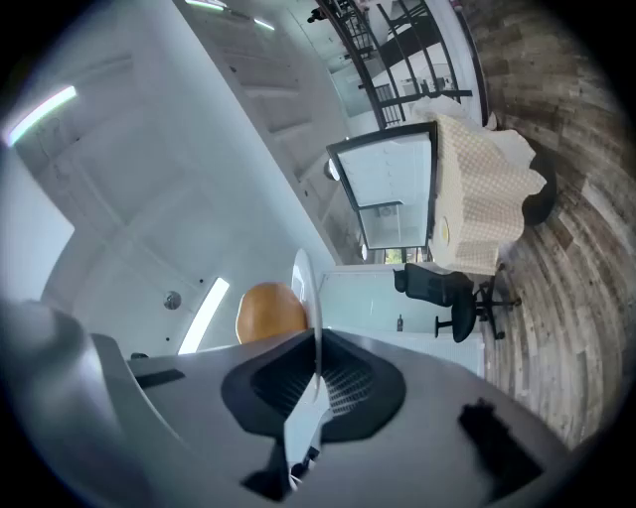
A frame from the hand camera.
**Question:** How much distance separates the camera from pixel (383, 327) in feet? No need to be exact.
**Answer:** 6

**Question:** From where the camera is, is pixel (378, 209) the more distant one compared to pixel (425, 316)? (yes/no)
**Answer:** no

**Question:** What's farther from the viewpoint: pixel (430, 321) or pixel (356, 286)?
**Answer:** pixel (356, 286)

**Question:** quick q: pixel (331, 151) farther from cam than pixel (217, 325)? (yes/no)
**Answer:** no

